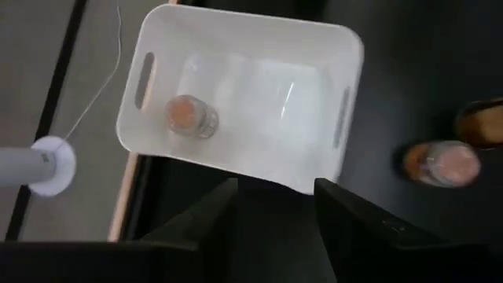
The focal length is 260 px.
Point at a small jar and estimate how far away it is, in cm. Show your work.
Location: (441, 163)
Endpoints: (442, 141), (442, 186)
Size in the image = 186 - 141 = 45 px
True size ≈ 3.8 cm
Distance from the camera = focal length × true size / size in the image = 260 × 3.8 / 45 = 22.0 cm
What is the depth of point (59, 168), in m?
1.25
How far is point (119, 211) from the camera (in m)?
0.29
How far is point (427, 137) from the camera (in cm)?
26.4
